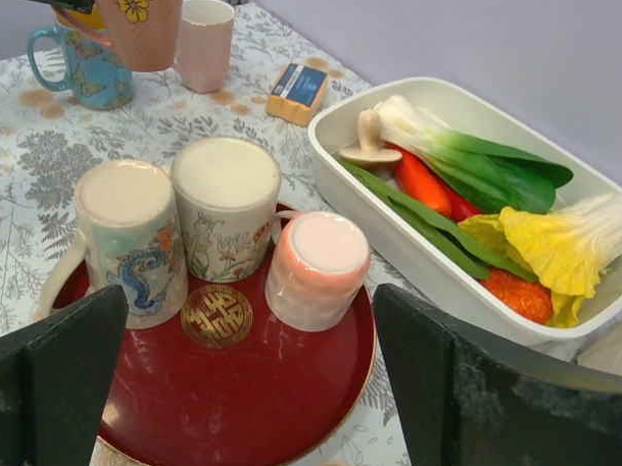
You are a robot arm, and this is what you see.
Q: How far does the pink mug @ (140, 12) sit to either side of the jaws in millimetres?
A: left 92 millimetres
Q: Is the separation between the tray @ (230, 398) and the tool tip below 500 millimetres?
A: yes
Q: How far ahead of the fingertips is the pink mug @ (140, 12), measured along the gripper's pointing direction in millimetres?
A: ~299 millimetres
